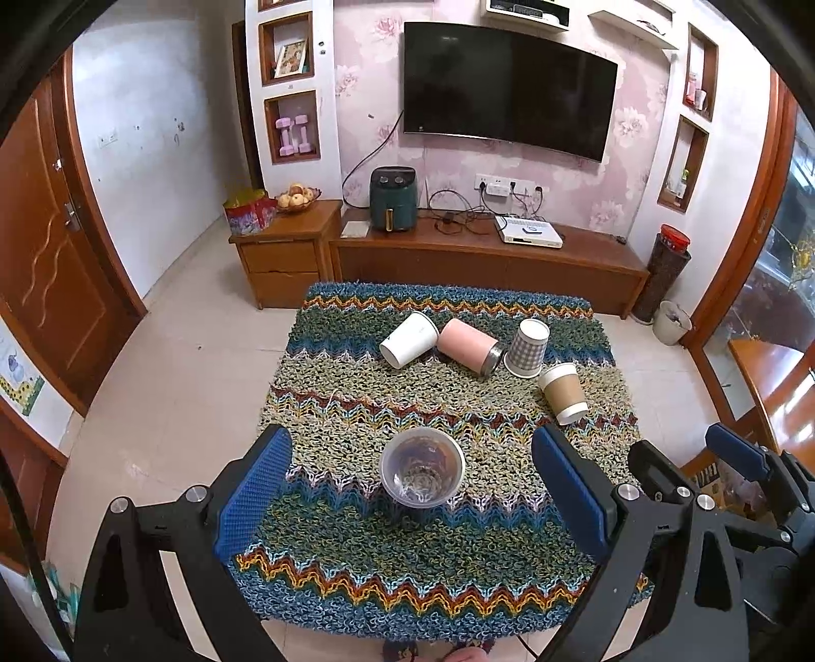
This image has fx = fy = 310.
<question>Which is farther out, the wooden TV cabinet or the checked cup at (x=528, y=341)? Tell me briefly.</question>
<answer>I think the wooden TV cabinet.</answer>
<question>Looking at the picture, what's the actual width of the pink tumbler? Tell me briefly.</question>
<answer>About 6.5cm across.</answer>
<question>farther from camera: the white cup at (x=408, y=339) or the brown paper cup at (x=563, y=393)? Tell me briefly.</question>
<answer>The white cup is the more distant one.</answer>
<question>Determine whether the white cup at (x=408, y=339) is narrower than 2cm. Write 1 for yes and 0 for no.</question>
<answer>0</answer>
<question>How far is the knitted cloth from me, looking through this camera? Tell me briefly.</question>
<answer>Somewhere near 33.8cm.</answer>
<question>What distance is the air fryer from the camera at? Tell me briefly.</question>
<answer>Roughly 132.4cm.</answer>
